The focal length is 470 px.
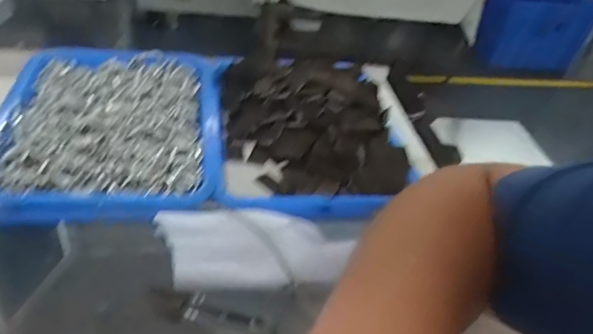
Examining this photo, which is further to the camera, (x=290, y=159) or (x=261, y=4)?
(x=261, y=4)

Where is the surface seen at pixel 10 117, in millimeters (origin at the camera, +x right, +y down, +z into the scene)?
(-294, -50, 479)

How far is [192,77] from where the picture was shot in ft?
1.99

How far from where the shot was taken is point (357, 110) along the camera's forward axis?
0.58 metres

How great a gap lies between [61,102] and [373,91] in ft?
1.21

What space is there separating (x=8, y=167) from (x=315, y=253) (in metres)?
0.30

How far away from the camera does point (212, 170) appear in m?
0.47

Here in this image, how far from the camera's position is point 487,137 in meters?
1.10

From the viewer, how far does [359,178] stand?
510mm

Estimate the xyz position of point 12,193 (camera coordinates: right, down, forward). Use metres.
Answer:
(-0.255, 0.024, 0.418)

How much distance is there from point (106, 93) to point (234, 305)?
0.30 m

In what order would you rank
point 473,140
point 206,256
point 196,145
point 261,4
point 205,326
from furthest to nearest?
point 261,4 → point 473,140 → point 196,145 → point 206,256 → point 205,326

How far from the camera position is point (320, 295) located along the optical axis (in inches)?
14.90

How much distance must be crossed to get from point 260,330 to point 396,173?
0.24 m

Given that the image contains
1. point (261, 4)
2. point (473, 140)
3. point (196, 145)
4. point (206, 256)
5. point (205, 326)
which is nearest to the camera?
point (205, 326)

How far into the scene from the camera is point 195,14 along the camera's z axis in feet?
8.27

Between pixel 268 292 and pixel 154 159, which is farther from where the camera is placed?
pixel 154 159

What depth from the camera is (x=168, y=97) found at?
0.56 m

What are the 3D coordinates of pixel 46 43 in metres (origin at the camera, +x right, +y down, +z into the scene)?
(-1.335, -0.659, 2.502)

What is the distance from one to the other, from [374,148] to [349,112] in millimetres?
65

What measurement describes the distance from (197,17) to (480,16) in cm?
142.1

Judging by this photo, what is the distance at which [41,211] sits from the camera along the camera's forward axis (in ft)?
1.33

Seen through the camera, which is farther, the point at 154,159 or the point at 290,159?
the point at 290,159
